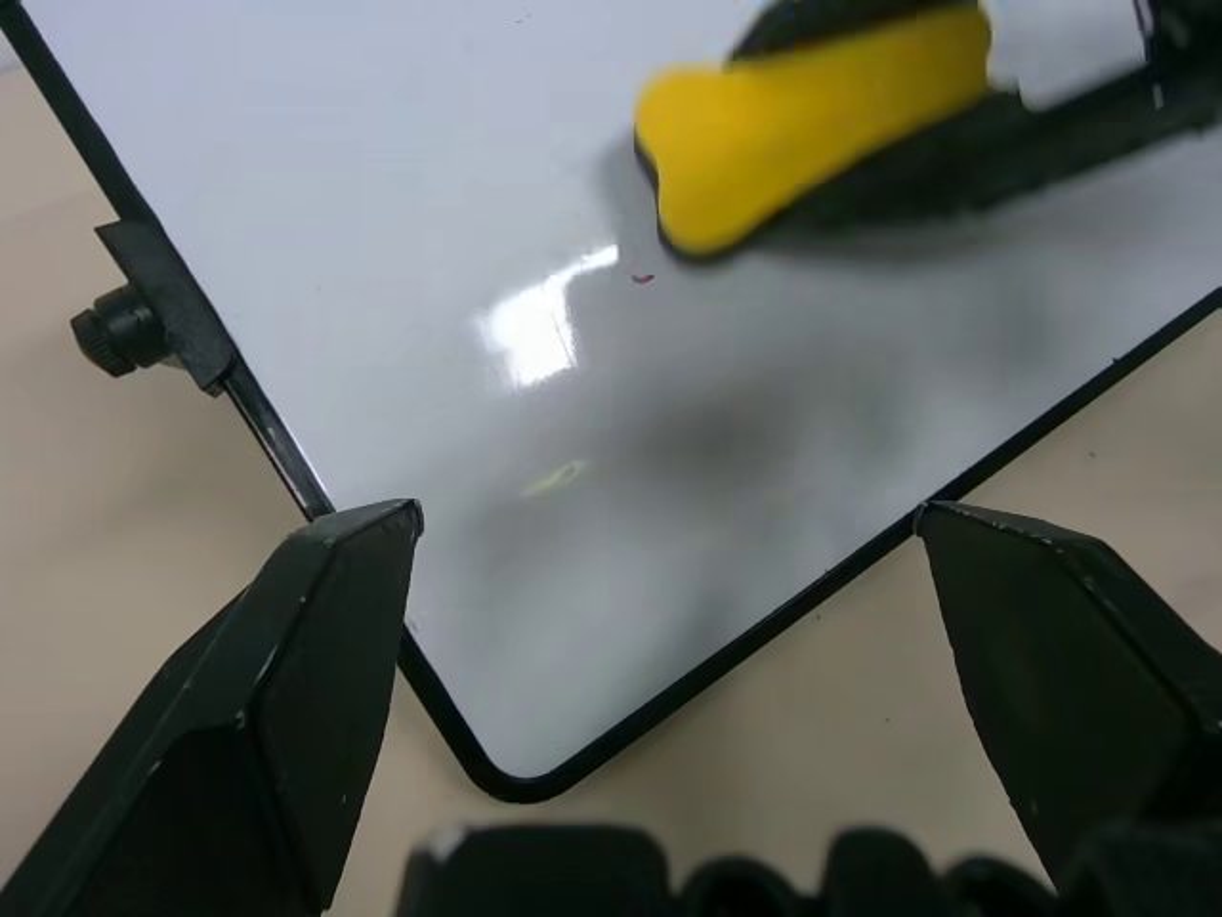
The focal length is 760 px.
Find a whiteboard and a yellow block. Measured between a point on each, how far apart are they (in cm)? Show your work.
Whiteboard: pixel (642, 444), depth ≈ 14.4 cm
Yellow block: pixel (739, 138), depth ≈ 14.2 cm
Offset across the image ≈ 6.0 cm
Depth offset = 14.4 − 14.2 = 0.2 cm
Total distance = √(offset across the image² + depth offset²) = √(6.0² + 0.2²) = 6.0 cm
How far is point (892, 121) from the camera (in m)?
0.14
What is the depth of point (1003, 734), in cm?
8.4
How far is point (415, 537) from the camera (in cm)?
10.4
